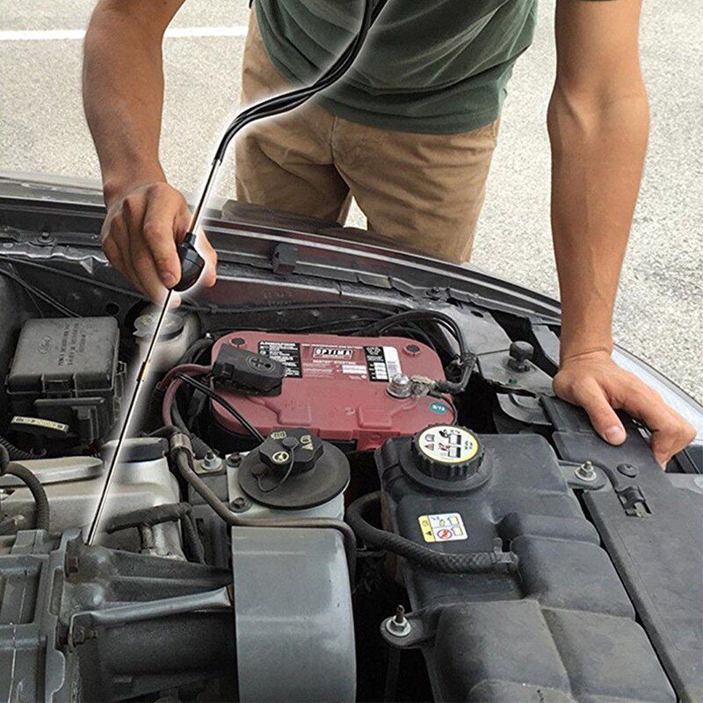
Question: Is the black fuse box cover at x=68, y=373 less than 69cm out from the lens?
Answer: No.

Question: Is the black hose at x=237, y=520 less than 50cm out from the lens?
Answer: No.

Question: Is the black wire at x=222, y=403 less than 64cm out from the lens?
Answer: No.

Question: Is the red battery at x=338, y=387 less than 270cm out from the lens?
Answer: Yes.

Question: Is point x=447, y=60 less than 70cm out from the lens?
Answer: No.

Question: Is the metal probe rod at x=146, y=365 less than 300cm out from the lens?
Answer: Yes.

